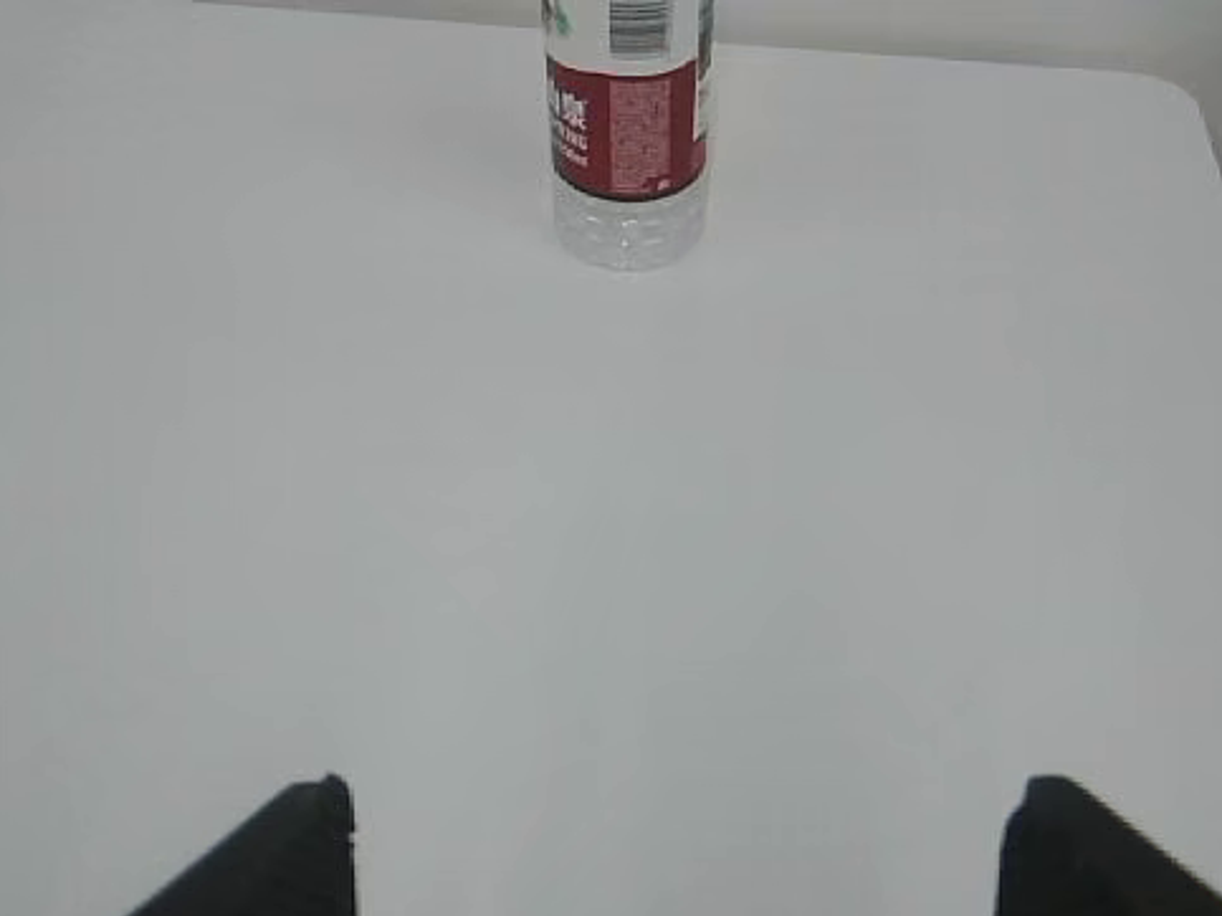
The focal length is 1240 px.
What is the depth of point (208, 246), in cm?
51.5
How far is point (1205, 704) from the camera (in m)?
0.392
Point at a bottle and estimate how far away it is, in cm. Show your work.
Location: (631, 61)
Edges: (552, 135), (707, 135)
Span in the image = 707 - 552 = 155 px
Real span ≈ 5.8 cm
Depth = focal length × real span / span in the image = 1240 × 5.8 / 155 = 46.4 cm
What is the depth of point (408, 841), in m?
0.357
